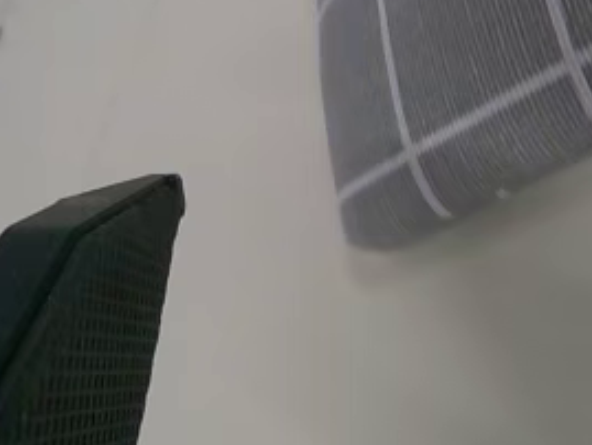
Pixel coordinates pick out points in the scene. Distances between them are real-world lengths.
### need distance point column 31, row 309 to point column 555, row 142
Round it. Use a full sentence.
As the crow flies, point column 31, row 309 to point column 555, row 142 is 0.07 metres.

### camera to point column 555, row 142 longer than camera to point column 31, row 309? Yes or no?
yes

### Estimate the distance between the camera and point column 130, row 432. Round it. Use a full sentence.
From the viewpoint of this photo, point column 130, row 432 is 0.09 metres away.

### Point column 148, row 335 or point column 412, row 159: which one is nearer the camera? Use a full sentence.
Of the two, point column 148, row 335 and point column 412, row 159, the one nearest the camera is point column 148, row 335.

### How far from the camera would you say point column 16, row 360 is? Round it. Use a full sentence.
Along the camera's viewing axis, point column 16, row 360 is 0.07 metres out.

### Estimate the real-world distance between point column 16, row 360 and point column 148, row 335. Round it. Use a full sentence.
As the crow flies, point column 16, row 360 to point column 148, row 335 is 0.03 metres.

